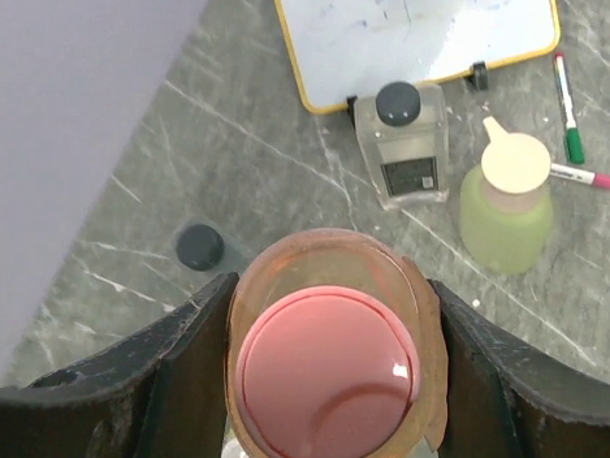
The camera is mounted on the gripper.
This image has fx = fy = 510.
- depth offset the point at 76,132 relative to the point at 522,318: 12.9 centimetres
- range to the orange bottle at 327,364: 10.6 centimetres
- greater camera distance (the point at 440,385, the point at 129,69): The point at 129,69
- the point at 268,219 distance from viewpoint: 59.5 centimetres
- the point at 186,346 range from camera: 9.8 centimetres
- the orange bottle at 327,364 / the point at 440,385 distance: 2.8 centimetres
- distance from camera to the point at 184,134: 66.8 centimetres
